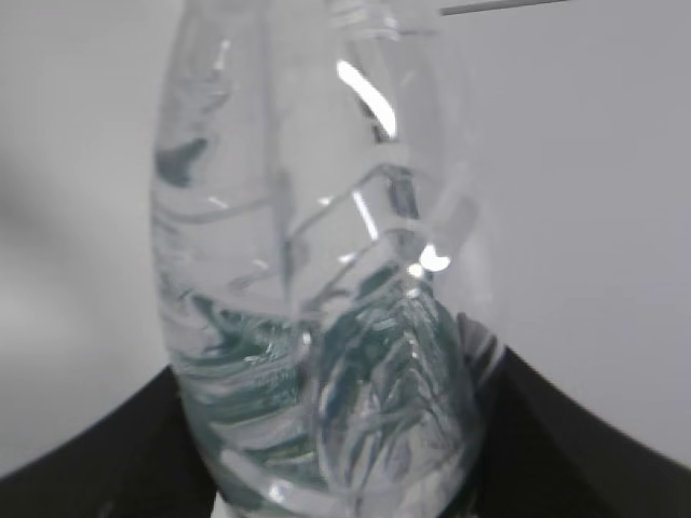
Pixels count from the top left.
more distant of pixel (558, 418) / pixel (44, 393) ... pixel (44, 393)
more distant of pixel (103, 29) / pixel (159, 407) ... pixel (103, 29)
more distant of pixel (43, 463) / pixel (38, 120) ... pixel (38, 120)
